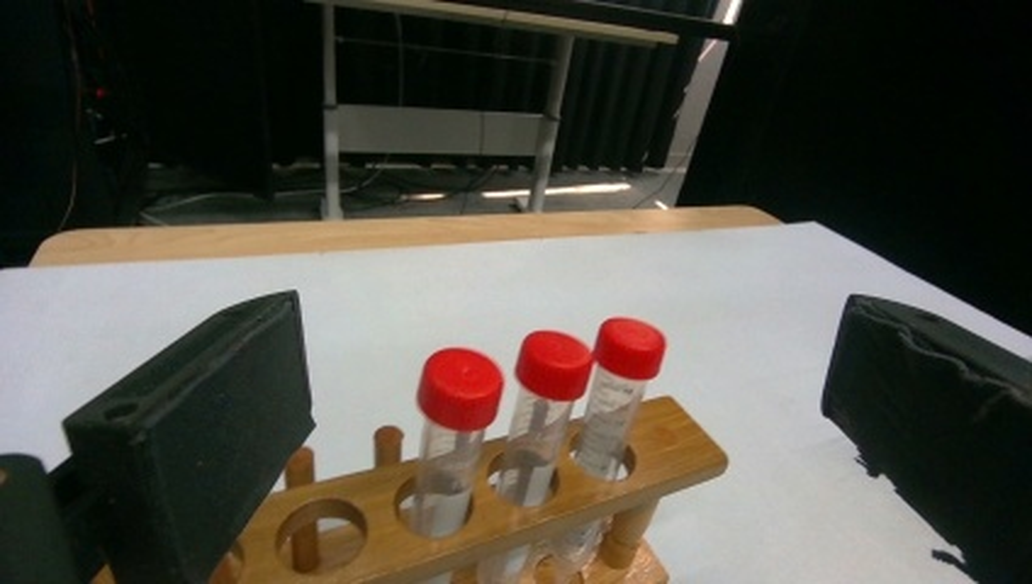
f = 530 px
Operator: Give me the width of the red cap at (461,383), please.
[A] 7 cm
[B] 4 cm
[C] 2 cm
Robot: [C] 2 cm
